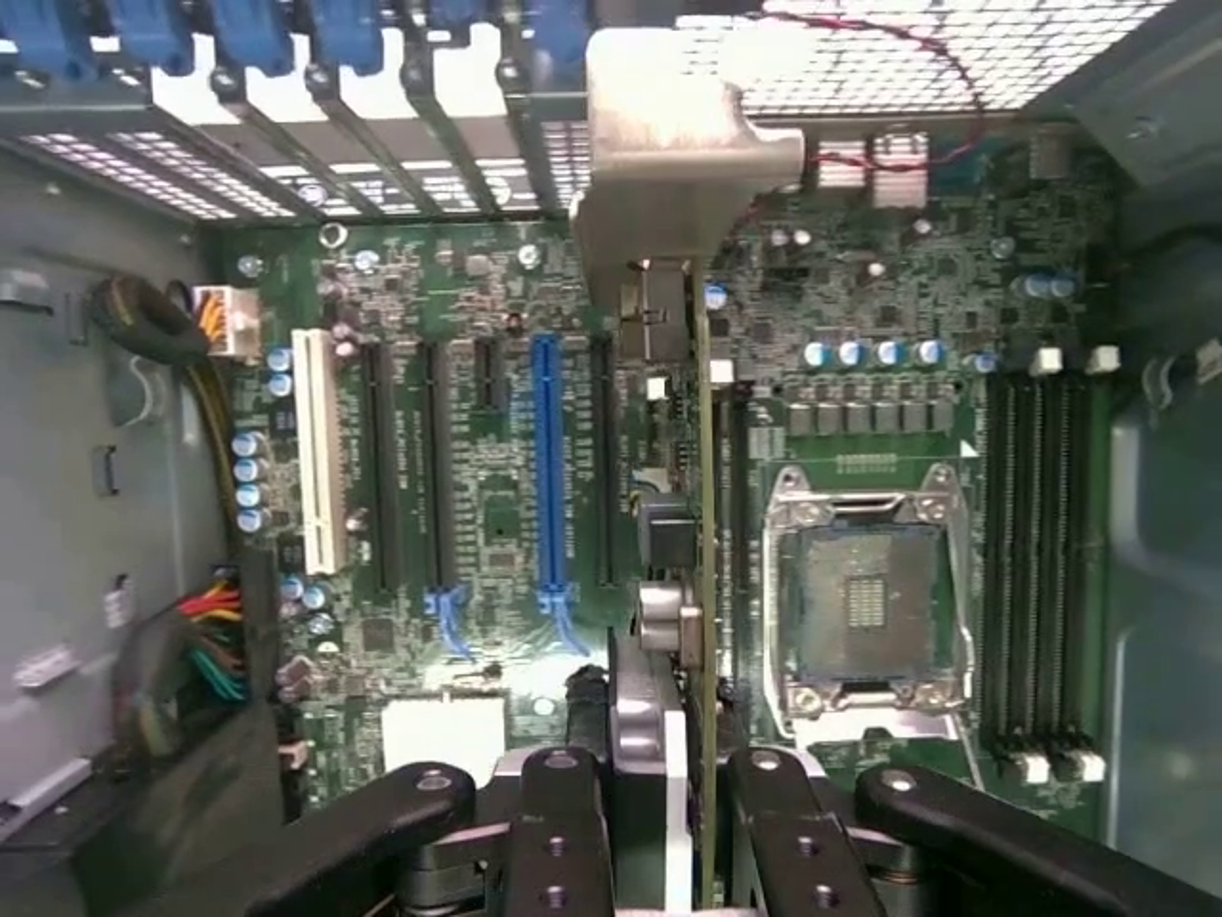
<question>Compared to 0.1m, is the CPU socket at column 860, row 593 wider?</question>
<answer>no</answer>
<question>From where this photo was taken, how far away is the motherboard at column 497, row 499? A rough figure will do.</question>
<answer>27cm</answer>
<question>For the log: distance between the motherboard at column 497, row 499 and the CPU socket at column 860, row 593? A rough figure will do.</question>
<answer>14cm</answer>
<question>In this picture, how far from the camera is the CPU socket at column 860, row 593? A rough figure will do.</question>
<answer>28cm</answer>
